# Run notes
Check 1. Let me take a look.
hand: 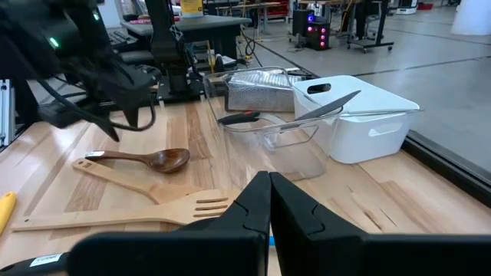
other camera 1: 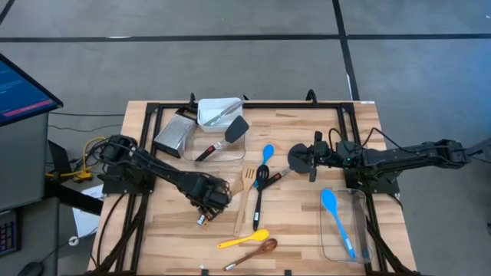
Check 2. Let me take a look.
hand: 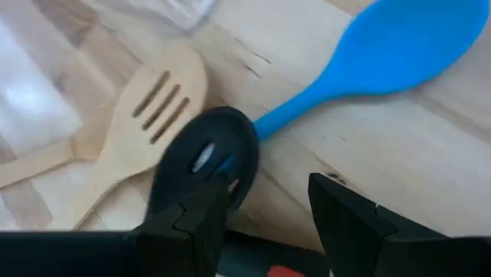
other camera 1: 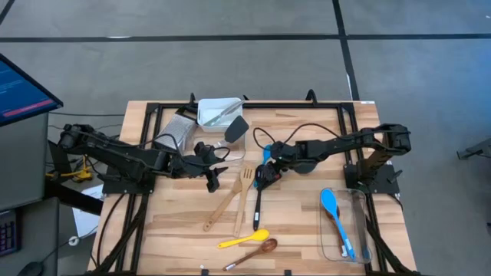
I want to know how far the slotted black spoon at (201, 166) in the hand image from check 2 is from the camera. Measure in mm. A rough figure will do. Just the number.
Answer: 136
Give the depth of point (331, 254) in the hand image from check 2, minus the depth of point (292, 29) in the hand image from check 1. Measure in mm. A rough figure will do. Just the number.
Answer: -4881
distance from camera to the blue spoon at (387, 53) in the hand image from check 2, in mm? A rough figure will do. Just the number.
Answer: 111
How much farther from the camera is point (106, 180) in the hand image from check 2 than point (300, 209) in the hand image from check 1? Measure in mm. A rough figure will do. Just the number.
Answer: 115
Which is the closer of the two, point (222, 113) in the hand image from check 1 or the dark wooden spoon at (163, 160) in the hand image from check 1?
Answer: dark wooden spoon at (163, 160) in the hand image from check 1
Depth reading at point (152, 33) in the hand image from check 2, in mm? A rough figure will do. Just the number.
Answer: 188
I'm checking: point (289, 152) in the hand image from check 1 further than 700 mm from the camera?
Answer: No.
